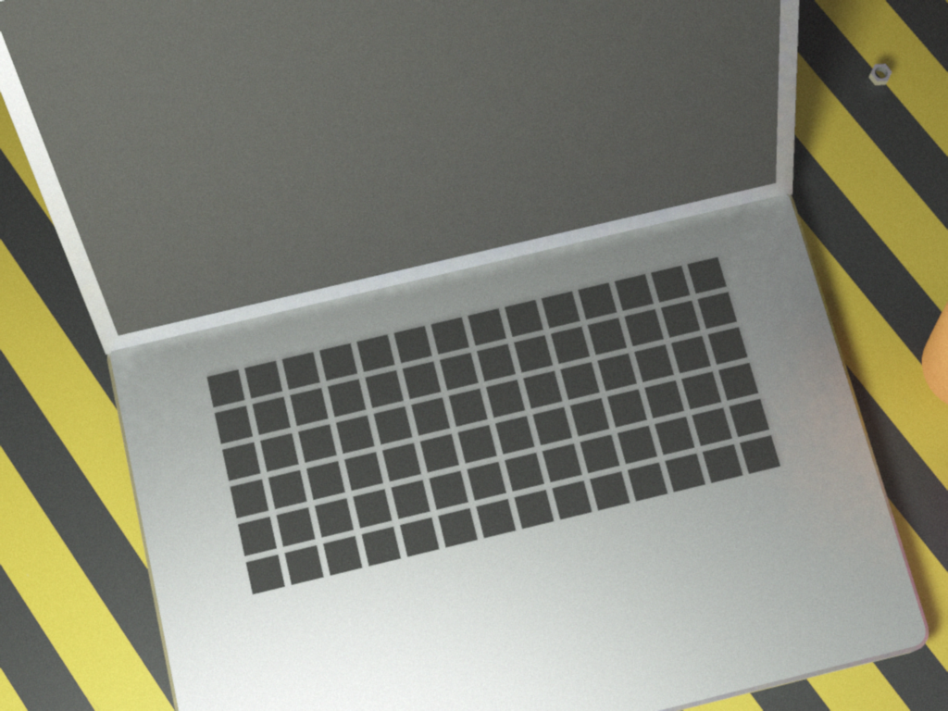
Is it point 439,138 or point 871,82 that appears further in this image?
point 871,82

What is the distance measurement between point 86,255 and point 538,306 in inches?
8.74

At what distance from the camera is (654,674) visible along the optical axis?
813mm

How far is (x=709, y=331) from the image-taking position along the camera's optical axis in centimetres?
85.9

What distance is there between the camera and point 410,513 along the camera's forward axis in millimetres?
833

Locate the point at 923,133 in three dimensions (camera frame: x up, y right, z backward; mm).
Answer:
(116, 235, -900)

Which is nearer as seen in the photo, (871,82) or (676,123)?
(676,123)

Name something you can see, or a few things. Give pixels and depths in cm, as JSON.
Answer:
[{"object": "laptop", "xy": [464, 348], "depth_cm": 85.6}]

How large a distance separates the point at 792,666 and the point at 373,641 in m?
0.198

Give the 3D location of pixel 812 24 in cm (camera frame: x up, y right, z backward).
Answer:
(17.7, 18.1, -91.8)

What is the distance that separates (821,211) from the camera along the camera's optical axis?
88.9 cm

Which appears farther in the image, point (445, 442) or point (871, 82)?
point (871, 82)

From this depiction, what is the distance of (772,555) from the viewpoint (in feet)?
2.716

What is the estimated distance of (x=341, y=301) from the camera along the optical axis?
33.99 inches

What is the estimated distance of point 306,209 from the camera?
2.681 ft

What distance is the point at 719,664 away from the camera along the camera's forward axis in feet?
2.671

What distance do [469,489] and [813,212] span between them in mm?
231

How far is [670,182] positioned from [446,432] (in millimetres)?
167
